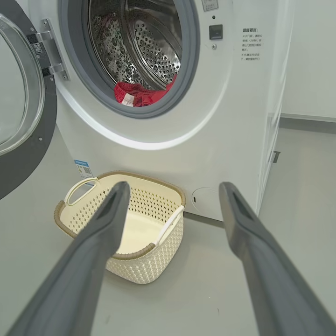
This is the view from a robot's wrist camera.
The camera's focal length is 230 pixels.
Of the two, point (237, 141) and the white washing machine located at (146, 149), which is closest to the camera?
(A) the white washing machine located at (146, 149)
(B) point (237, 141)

B

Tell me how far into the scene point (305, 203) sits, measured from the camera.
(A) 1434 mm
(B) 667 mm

B

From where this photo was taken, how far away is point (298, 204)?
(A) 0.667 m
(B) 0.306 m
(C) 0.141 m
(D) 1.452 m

A

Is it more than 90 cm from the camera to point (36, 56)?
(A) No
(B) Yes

A

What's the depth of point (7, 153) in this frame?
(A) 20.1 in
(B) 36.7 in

A

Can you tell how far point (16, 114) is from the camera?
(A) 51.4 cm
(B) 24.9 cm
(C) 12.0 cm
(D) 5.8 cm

A

